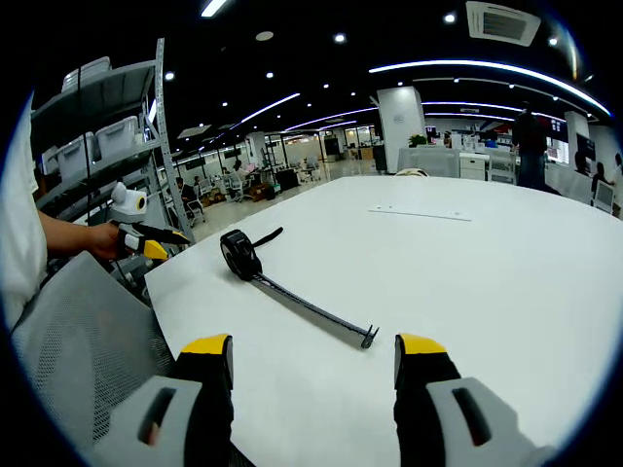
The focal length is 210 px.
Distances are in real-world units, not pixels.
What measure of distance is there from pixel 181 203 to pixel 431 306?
115.3cm

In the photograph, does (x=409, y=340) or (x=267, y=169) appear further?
(x=267, y=169)

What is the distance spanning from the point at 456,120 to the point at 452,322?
7353 mm

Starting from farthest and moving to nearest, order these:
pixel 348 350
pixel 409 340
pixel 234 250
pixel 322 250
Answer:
pixel 322 250
pixel 234 250
pixel 348 350
pixel 409 340

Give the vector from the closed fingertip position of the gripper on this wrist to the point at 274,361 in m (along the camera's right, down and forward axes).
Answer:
(-0.049, 0.071, 0.071)

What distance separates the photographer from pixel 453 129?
4.779 metres

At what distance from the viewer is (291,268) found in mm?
374

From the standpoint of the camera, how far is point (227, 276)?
1.271ft

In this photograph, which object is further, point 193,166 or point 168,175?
point 193,166

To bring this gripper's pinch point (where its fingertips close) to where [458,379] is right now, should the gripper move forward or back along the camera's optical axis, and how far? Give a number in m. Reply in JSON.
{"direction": "back", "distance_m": 0.061}

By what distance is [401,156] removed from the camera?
3.988 ft

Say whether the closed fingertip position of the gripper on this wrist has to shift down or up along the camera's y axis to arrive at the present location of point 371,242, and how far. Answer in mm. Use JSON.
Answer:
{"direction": "up", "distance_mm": 58}

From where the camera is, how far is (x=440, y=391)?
0.062m

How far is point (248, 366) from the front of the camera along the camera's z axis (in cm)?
19.3

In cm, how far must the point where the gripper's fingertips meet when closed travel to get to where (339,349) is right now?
9.5

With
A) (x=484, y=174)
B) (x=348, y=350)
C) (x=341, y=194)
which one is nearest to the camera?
(x=348, y=350)

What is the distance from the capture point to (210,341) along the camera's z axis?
0.124m

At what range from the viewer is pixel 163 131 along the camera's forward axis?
2.445 feet

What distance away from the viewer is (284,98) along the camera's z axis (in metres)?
4.212

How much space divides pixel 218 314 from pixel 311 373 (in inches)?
7.13

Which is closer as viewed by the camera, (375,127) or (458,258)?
(458,258)

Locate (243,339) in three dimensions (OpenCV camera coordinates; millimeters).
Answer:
(-91, 126, 232)

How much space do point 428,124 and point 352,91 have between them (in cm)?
282.3

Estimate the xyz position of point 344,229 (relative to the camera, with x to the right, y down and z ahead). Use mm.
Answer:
(70, -29, 494)

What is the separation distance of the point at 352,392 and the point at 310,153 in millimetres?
5992

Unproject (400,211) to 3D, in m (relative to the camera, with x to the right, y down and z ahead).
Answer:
(0.237, -0.082, 0.533)

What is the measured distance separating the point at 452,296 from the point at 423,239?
6.74 inches
